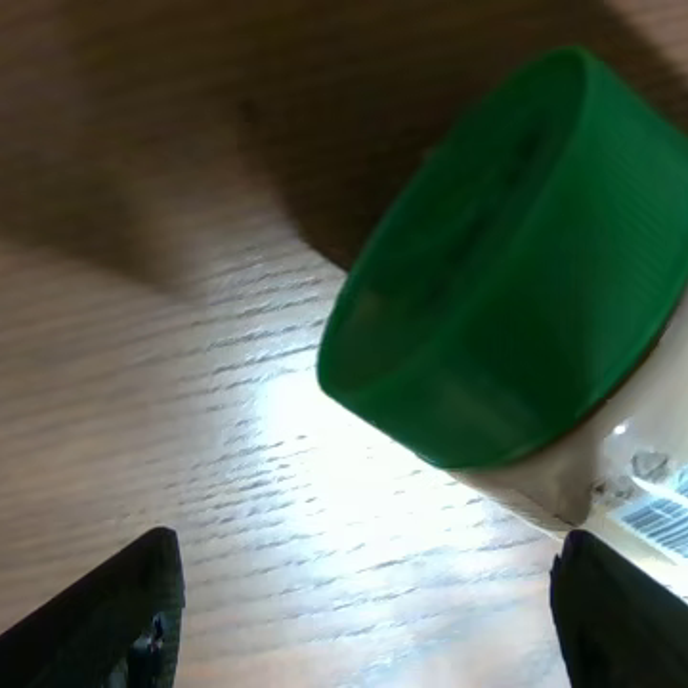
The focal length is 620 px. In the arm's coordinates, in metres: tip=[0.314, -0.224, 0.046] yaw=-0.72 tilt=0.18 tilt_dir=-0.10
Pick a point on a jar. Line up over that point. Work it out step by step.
Jar: at (595, 341)
Going straight down, the gripper lands at: (325, 408)
Gap right in the image ≈ 0.031 m
Gap up in the image ≈ 0.038 m
Image right, in the arm's axes = (cos(yaw), sin(yaw)) = (cos(-0.72), sin(-0.72)) = (0.752, -0.659)
Image up, in the arm's axes = (-sin(yaw), cos(yaw)) = (0.659, 0.752)
Move = gap right × image right + gap up × image up = 0.031 × (0.752, -0.659) + 0.038 × (0.659, 0.752) = (0.048, 0.008) m
New position = tip + move = (0.314, -0.224) + (0.048, 0.008) = (0.362, -0.216) m
Distance to move = √(0.048² + 0.008²) = 0.049 m
Lined up before the move (within 0.02 m)? 0.049 ≥ 0.02, so no
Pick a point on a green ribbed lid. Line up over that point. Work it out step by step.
Green ribbed lid: at (509, 297)
Going straight down, the gripper lands at: (325, 408)
Gap right in the image ≈ 0.019 m
Gap up in the image ≈ 0.043 m
Image right, in the arm's axes = (cos(yaw), sin(yaw)) = (cos(-0.72), sin(-0.72)) = (0.752, -0.659)
Image up, in the arm's axes = (-sin(yaw), cos(yaw)) = (0.659, 0.752)
Move = gap right × image right + gap up × image up = 0.019 × (0.752, -0.659) + 0.043 × (0.659, 0.752) = (0.043, 0.020) m
New position = tip + move = (0.314, -0.224) + (0.043, 0.020) = (0.357, -0.204) m
Distance to move = √(0.043² + 0.020²) = 0.047 m
Lined up before the move (within 0.02 m)? 0.047 ≥ 0.02, so no
